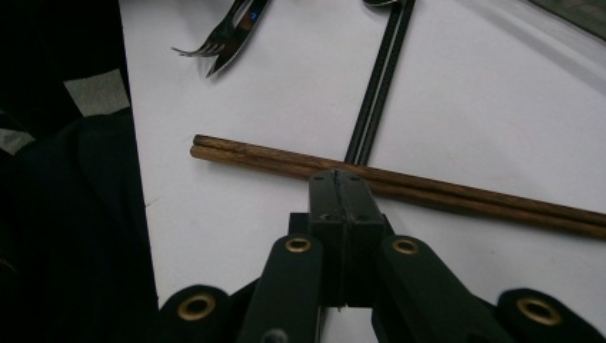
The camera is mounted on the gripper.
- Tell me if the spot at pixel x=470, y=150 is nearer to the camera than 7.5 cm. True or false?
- false
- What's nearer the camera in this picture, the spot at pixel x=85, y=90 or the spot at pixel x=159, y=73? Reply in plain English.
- Between the spot at pixel x=159, y=73 and the spot at pixel x=85, y=90, the nearer to the camera turns out to be the spot at pixel x=159, y=73.
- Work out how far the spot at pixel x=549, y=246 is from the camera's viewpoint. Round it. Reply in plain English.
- The z-distance from the camera to the spot at pixel x=549, y=246 is 12 cm.
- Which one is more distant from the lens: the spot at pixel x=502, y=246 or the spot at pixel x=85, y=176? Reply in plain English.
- Of the spot at pixel x=502, y=246 and the spot at pixel x=85, y=176, the more distant from the viewpoint is the spot at pixel x=85, y=176.
